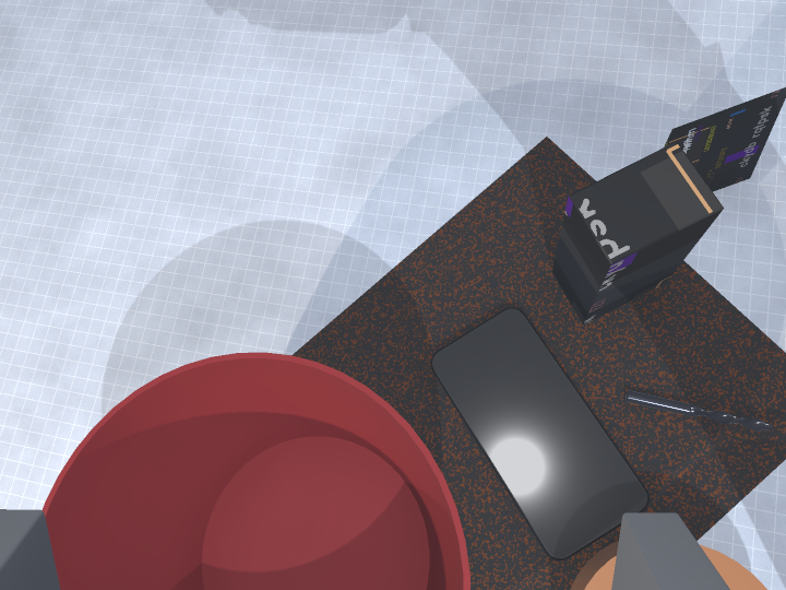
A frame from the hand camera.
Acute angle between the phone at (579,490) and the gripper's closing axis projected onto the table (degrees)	59°
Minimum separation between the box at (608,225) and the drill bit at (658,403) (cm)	5.0 cm
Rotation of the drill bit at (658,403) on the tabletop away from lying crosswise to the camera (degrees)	14°
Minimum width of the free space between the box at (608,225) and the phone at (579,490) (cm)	2.8 cm
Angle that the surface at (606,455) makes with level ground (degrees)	0°
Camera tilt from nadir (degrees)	18°
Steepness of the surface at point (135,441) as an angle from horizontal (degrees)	81°
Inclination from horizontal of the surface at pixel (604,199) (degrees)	0°
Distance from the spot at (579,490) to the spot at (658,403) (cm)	7.3 cm
